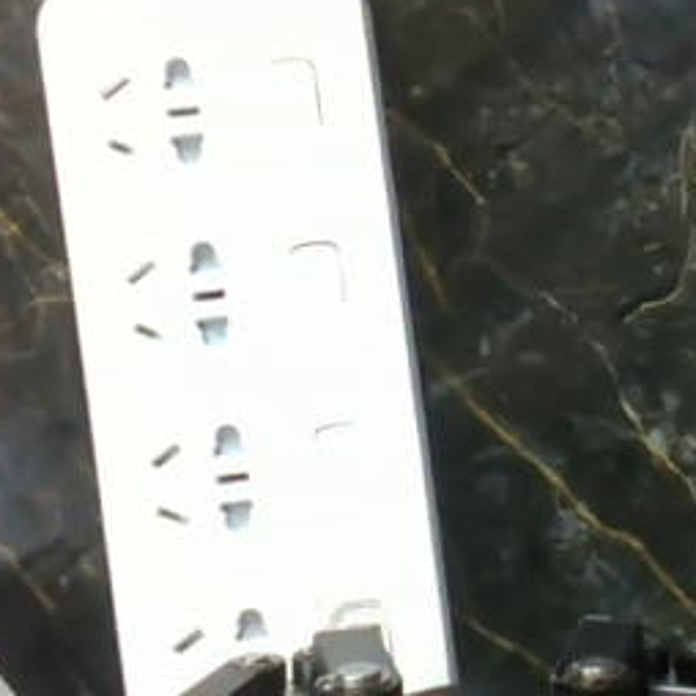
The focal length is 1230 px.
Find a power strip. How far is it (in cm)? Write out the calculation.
Position in the image: (206, 53)
Edges: (83, 352), (403, 309)
Size in pixels = √((403 − 83)² + (352 − 309)²) = 323 px
Physical size ≈ 7.2 cm
Distance from the camera = focal length × physical size ÷ size in pixels = 1230 × 7.2 ÷ 323 = 27.4 cm
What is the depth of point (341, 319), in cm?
27.9
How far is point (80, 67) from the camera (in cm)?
27.5
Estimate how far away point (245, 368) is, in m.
0.277
